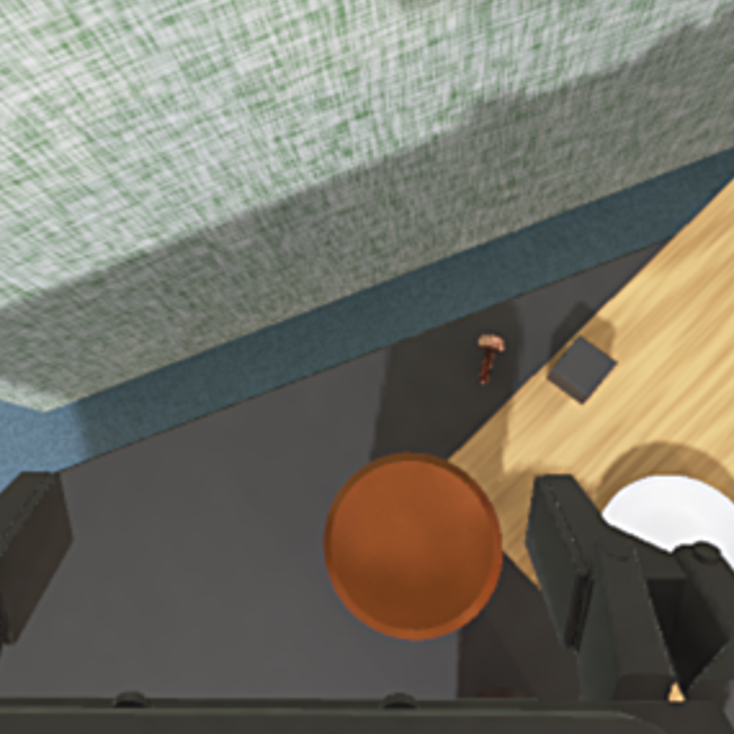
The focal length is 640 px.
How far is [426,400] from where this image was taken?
0.39m

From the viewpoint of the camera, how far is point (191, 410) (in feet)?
3.94

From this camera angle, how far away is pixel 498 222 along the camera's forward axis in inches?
45.15

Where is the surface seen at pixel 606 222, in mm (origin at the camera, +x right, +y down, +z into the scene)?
(440, -266, 1188)

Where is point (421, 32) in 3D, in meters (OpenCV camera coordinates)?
(0.055, -0.340, 0.644)

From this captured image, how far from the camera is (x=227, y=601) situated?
37.7 cm

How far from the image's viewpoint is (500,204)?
3.550 ft

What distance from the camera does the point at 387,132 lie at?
78.2 centimetres

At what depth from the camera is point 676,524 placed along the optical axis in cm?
35.3

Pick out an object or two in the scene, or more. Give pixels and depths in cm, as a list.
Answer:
- can (413, 547): 26.4 cm
- block (580, 369): 35.7 cm
- bolt (490, 351): 38.3 cm

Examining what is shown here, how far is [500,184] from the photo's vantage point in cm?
101.3
